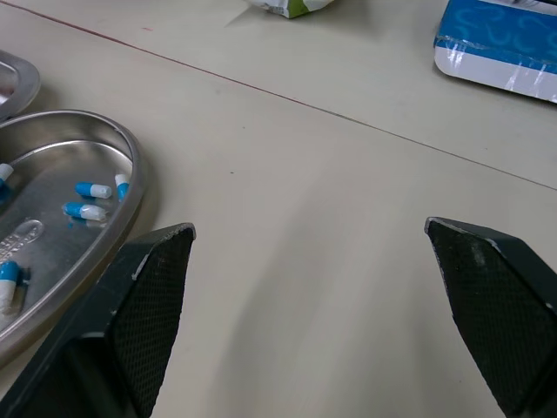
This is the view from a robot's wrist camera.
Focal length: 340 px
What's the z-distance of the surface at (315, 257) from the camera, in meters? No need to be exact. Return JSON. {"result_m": 0.17}
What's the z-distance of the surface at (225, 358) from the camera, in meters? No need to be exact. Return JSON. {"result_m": 0.14}
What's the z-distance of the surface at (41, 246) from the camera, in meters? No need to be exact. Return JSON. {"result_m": 0.18}
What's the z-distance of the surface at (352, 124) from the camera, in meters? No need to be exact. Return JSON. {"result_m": 0.24}
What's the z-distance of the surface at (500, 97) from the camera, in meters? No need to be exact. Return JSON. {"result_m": 0.26}
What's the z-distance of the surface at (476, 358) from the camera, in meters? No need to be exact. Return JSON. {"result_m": 0.08}
